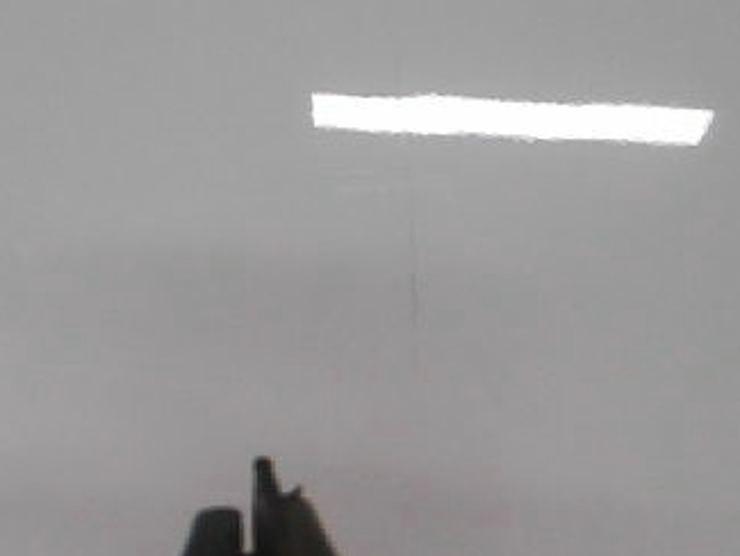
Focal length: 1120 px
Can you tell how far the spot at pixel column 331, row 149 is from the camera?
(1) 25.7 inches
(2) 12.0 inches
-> 2
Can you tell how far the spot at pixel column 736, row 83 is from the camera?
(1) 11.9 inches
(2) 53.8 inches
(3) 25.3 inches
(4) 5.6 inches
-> 1
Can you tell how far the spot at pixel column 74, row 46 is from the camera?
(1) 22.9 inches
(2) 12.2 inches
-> 2
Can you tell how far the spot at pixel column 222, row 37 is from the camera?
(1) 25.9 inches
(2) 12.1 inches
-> 2
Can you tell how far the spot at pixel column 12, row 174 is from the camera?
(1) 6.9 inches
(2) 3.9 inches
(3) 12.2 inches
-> 3
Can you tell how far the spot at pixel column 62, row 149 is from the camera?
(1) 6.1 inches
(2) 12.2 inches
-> 2
